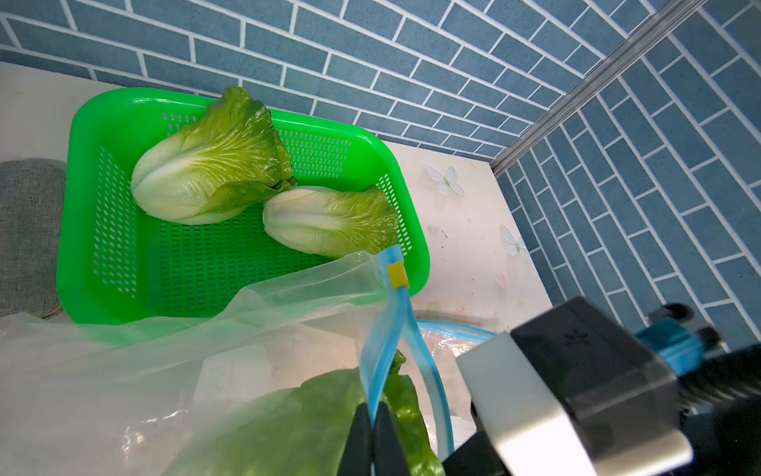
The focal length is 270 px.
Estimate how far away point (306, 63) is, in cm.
42.3
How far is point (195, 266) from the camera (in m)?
0.330
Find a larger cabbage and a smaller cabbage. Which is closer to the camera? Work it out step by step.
Larger cabbage: at (206, 161), depth ≈ 28.2 cm
Smaller cabbage: at (329, 222), depth ≈ 33.7 cm
Comparison: 28.2 < 33.7
Answer: larger cabbage
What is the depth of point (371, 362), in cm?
9.8
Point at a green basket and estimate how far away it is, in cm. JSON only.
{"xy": [88, 111], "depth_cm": 25.6}
